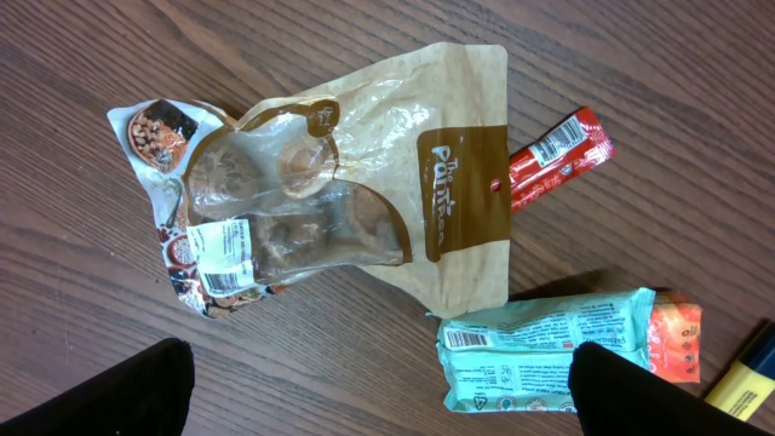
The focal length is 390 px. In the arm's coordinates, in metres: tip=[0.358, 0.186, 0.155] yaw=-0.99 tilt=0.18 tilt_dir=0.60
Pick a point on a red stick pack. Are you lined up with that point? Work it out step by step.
Red stick pack: pixel (574, 147)
Going straight down, the gripper lands at: (386, 223)
Offset right in the picture: about 0.111 m
Offset up in the picture: about 0.041 m
Picture right, in the arm's axes = (cos(yaw), sin(yaw)) = (cos(-0.99), sin(-0.99)) = (0.549, -0.836)
Picture up, in the arm's axes = (-sin(yaw), cos(yaw)) = (0.836, 0.549)
Move = offset right * picture right + offset up * picture up = 0.111 * (0.549, -0.836) + 0.041 * (0.836, 0.549) = (0.095, -0.070) m
Goal = tip + move = (0.358, 0.186) + (0.095, -0.070) = (0.453, 0.116) m
Length of the move = sqrt(0.095^2 + (-0.070)^2) = 0.118 m
Lined up (within 0.02 m)? 0.118 >= 0.02, so no
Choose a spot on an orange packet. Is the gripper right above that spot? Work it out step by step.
Orange packet: pixel (676, 314)
Going straight down, the gripper lands at: (386, 223)
Offset right in the picture: about 0.177 m
Offset up in the picture: about -0.057 m
Picture right, in the arm's axes = (cos(yaw), sin(yaw)) = (cos(-0.99), sin(-0.99)) = (0.549, -0.836)
Picture up, in the arm's axes = (-sin(yaw), cos(yaw)) = (0.836, 0.549)
Move = offset right * picture right + offset up * picture up = 0.177 * (0.549, -0.836) + (-0.057) * (0.836, 0.549) = (0.050, -0.179) m
Goal = tip + move = (0.358, 0.186) + (0.050, -0.179) = (0.408, 0.007) m
Length of the move = sqrt(0.050^2 + (-0.179)^2) = 0.186 m
Lined up (within 0.02 m)? 0.186 >= 0.02, so no
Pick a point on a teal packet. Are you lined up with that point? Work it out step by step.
Teal packet: pixel (506, 345)
Going straight down, the gripper lands at: (386, 223)
Offset right in the picture: about 0.074 m
Offset up in the picture: about -0.079 m
Picture right, in the arm's axes = (cos(yaw), sin(yaw)) = (cos(-0.99), sin(-0.99)) = (0.549, -0.836)
Picture up, in the arm's axes = (-sin(yaw), cos(yaw)) = (0.836, 0.549)
Move = offset right * picture right + offset up * picture up = 0.074 * (0.549, -0.836) + (-0.079) * (0.836, 0.549) = (-0.025, -0.105) m
Goal = tip + move = (0.358, 0.186) + (-0.025, -0.105) = (0.333, 0.081) m
Length of the move = sqrt((-0.025)^2 + (-0.105)^2) = 0.108 m
Lined up (within 0.02 m)? 0.108 >= 0.02, so no
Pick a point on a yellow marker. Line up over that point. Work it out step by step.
Yellow marker: pixel (744, 388)
Going straight down, the gripper lands at: (386, 223)
Offset right in the picture: about 0.240 m
Offset up in the picture: about -0.117 m
Picture right, in the arm's axes = (cos(yaw), sin(yaw)) = (cos(-0.99), sin(-0.99)) = (0.549, -0.836)
Picture up, in the arm's axes = (-sin(yaw), cos(yaw)) = (0.836, 0.549)
Move = offset right * picture right + offset up * picture up = 0.240 * (0.549, -0.836) + (-0.117) * (0.836, 0.549) = (0.034, -0.265) m
Goal = tip + move = (0.358, 0.186) + (0.034, -0.265) = (0.392, -0.079) m
Length of the move = sqrt(0.034^2 + (-0.265)^2) = 0.267 m
Lined up to begin with (within 0.02 m)? 0.267 >= 0.02, so no
